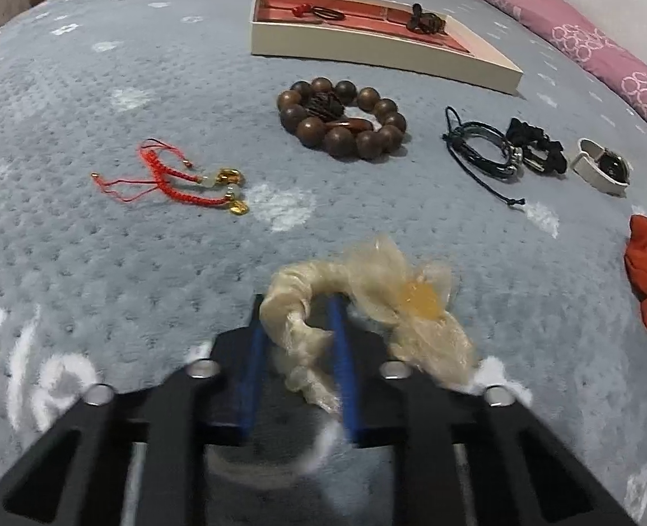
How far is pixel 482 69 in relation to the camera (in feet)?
1.074

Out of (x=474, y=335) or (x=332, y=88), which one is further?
(x=332, y=88)

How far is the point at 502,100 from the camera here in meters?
0.340

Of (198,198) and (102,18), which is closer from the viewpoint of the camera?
(198,198)

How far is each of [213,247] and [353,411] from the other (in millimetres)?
108

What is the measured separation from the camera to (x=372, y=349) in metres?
0.088

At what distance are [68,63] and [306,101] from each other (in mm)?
266

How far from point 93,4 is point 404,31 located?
58.2cm

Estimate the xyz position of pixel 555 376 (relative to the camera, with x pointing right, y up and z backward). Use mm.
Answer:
(115, -60, -137)

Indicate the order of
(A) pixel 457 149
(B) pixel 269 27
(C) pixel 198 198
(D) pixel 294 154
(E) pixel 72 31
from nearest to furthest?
1. (C) pixel 198 198
2. (D) pixel 294 154
3. (A) pixel 457 149
4. (B) pixel 269 27
5. (E) pixel 72 31

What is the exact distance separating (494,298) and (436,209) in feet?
0.218

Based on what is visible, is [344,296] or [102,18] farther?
[102,18]

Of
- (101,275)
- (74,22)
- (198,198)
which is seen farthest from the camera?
(74,22)

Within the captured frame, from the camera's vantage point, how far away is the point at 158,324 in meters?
0.122

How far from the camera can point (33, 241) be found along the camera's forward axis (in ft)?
0.421

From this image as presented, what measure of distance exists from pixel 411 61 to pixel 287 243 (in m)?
0.279

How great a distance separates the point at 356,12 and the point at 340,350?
56.2cm

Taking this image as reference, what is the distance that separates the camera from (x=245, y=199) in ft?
0.583

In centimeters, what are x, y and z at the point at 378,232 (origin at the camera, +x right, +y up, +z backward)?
(2.9, 1.6, -18.1)

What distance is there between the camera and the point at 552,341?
0.149 meters

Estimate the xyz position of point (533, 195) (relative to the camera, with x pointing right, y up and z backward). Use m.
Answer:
(0.166, 0.047, -0.232)

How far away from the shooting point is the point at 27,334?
0.332 ft

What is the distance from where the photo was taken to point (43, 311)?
4.31 inches
